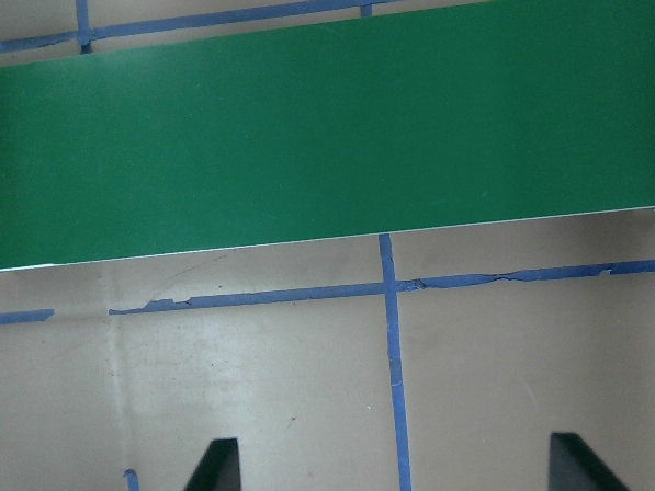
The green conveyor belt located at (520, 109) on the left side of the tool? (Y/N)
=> N
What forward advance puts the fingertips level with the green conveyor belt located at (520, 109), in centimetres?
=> Looks like 20.8cm.
